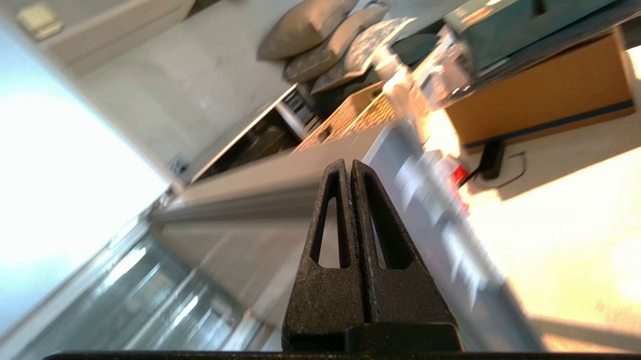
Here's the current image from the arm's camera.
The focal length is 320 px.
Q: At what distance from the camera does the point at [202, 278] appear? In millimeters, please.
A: approx. 728 millimeters
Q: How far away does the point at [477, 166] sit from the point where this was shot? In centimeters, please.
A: approx. 70.9 centimeters
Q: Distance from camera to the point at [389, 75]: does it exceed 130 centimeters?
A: no
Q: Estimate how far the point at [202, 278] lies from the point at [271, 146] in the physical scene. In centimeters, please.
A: approx. 53.2 centimeters
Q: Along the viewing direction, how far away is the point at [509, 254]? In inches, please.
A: approx. 20.0 inches
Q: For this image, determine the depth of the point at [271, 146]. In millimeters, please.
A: approx. 1119 millimeters
